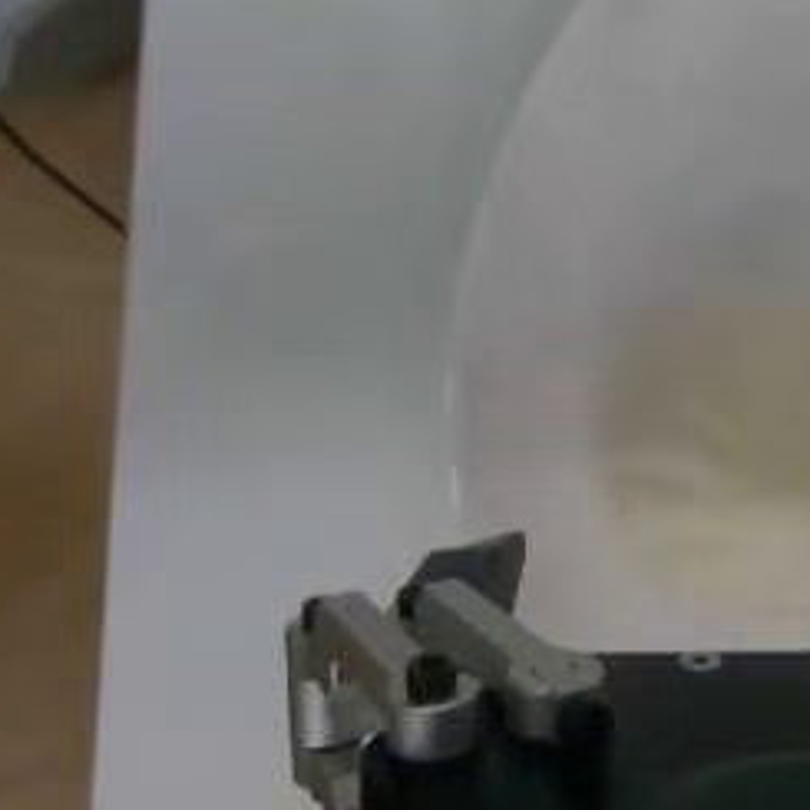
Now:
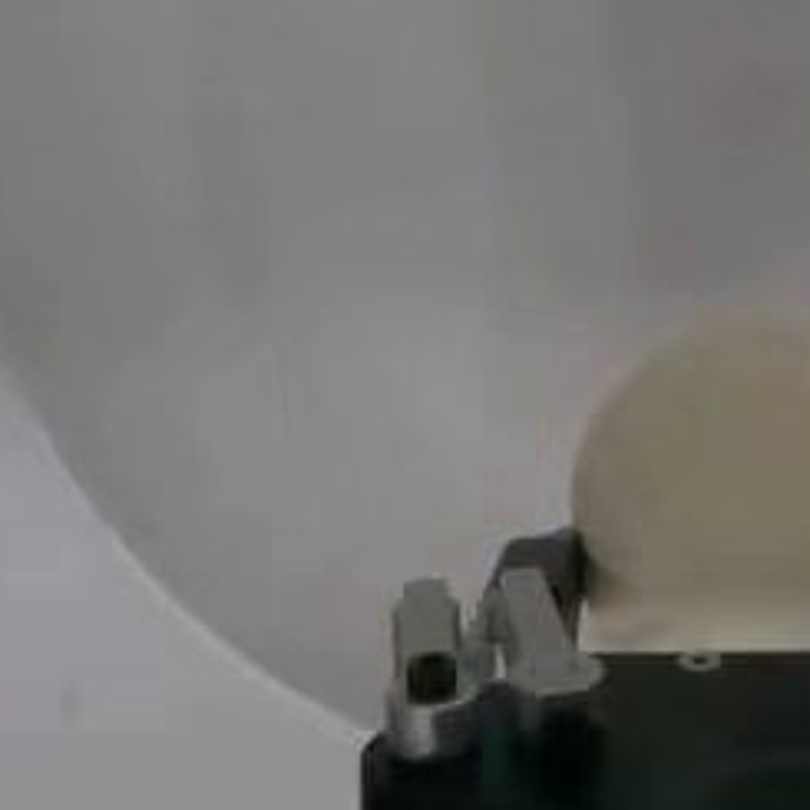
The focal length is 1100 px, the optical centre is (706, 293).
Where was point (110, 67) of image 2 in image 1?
[573, 313]
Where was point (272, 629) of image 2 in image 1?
hidden
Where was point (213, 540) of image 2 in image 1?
hidden
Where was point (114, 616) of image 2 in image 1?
hidden
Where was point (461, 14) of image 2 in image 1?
out of view
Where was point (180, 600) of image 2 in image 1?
hidden
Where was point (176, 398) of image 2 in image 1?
[574, 587]
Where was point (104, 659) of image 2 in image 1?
hidden
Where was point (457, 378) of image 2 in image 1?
[797, 592]
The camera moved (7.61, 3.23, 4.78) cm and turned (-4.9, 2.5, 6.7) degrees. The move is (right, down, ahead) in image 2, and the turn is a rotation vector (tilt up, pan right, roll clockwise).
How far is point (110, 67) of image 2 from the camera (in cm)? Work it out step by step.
Match in image 1: (573, 313)
Lens distortion: small
Corrected for the turn = (573, 313) rotated by (4.9, -2.5, -6.7) degrees = (522, 237)
Disparity in x = 522 - 110 = 412 px
Pixels from centre = 522 - 706 = -184 px
Depth = (focal length · move right - pixels from centre · move ahead) / disparity = (1100 · 7.61 - (-184) · 4.78) / 412 = (8371 - (-879.52)) / 412 = 9250.52 / 412 = 22.5 cm
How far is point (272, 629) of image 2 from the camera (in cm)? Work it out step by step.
Match in image 1: hidden, so can't triangulate
Estimated depth ≈ 25.2 cm
